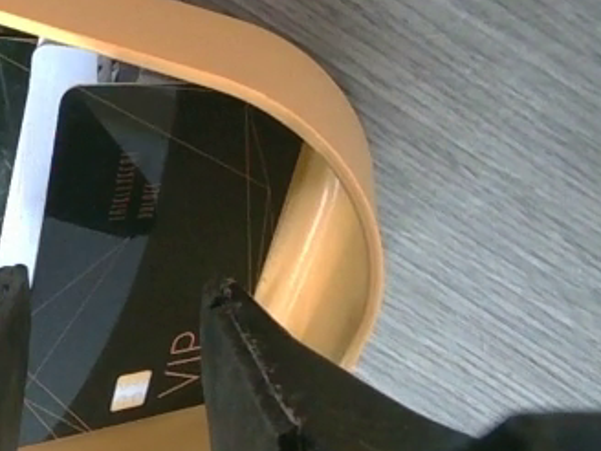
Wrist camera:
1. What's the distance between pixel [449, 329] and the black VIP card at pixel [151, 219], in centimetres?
7.7 centimetres
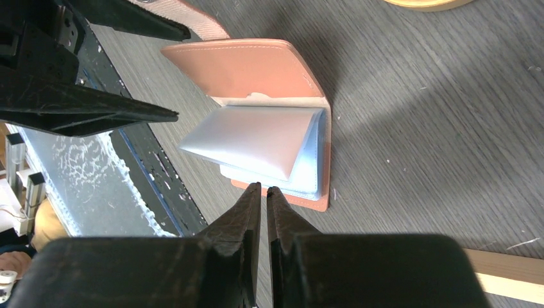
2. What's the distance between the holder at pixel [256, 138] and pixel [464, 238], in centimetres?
15.0 centimetres
